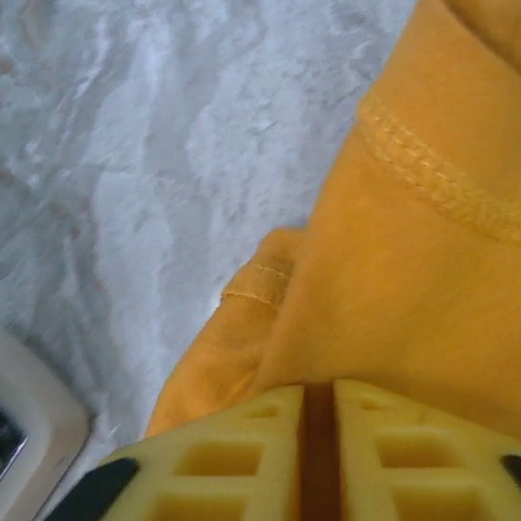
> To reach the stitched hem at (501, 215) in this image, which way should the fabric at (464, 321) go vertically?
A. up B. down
A
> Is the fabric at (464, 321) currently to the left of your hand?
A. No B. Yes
A
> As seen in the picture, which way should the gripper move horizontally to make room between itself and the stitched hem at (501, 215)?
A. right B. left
B
